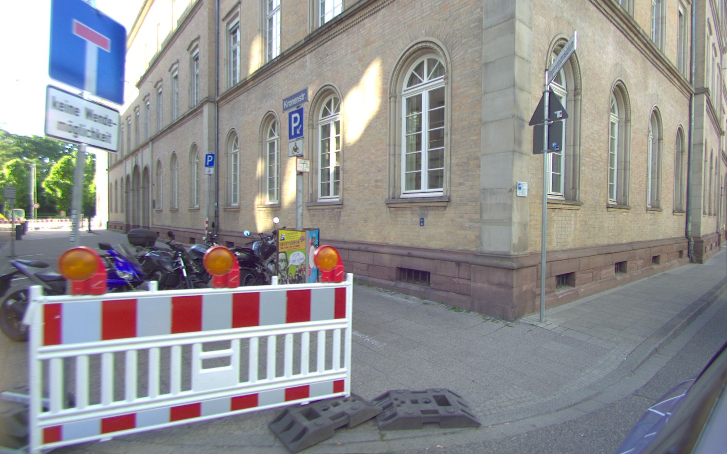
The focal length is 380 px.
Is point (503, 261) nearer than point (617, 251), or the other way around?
point (503, 261)

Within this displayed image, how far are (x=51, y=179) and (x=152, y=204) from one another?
56.6 metres

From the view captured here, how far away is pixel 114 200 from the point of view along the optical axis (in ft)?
113

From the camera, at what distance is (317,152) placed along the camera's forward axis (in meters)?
9.87

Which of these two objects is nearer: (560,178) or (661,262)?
(560,178)

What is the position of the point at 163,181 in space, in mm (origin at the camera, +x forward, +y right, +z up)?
(20518, -10647, 2174)

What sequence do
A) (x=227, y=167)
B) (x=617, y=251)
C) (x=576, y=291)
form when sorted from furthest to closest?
(x=227, y=167), (x=617, y=251), (x=576, y=291)

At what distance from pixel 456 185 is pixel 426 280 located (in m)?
1.84

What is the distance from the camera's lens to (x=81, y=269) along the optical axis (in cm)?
455

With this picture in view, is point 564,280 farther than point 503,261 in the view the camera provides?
Yes

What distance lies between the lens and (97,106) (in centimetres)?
263

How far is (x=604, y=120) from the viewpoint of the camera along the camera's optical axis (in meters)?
7.96

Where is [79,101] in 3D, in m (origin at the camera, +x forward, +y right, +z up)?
(2.49, -1.85, 0.78)

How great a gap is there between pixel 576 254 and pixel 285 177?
7.52m

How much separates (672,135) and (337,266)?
11121 millimetres

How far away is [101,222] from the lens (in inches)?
1741

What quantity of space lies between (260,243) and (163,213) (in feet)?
55.1

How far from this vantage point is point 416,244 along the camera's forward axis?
707 centimetres

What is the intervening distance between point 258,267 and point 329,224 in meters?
3.41

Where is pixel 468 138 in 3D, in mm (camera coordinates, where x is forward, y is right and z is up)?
(6205, 1815, 1333)

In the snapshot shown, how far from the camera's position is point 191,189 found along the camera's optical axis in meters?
17.0

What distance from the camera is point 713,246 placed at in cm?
1560

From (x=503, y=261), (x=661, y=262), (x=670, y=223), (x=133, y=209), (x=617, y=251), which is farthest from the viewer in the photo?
(x=133, y=209)
